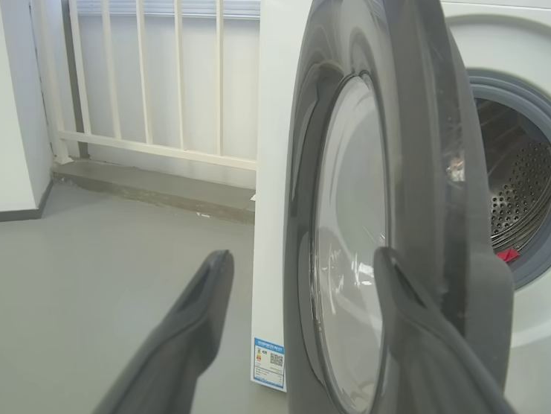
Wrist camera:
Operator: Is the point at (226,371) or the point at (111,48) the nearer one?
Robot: point at (226,371)
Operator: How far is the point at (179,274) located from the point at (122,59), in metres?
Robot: 1.04
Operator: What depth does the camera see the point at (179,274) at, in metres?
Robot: 1.22
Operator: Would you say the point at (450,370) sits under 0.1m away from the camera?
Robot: yes
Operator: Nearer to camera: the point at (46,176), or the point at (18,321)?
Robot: point at (18,321)
